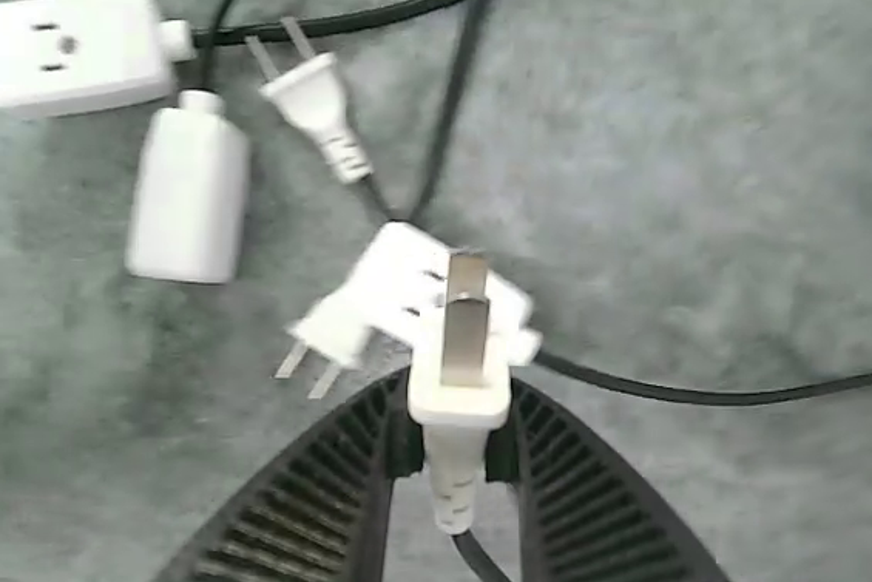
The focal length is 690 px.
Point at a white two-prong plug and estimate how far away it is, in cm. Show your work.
Position in the image: (451, 369)
Endpoints: (408, 393), (510, 393)
Apparent span = 510 − 408 = 102 px
Real span ≈ 1.7 cm
Depth = focal length × real span ÷ apparent span = 690 × 1.7 ÷ 102 = 11.5 cm
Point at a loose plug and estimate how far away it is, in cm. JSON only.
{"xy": [321, 118], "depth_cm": 21.6}
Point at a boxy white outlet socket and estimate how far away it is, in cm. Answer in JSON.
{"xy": [79, 53], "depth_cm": 20.3}
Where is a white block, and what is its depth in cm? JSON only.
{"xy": [406, 292], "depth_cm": 19.8}
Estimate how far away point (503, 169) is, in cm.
22.7
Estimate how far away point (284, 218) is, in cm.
22.6
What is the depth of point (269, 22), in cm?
22.4
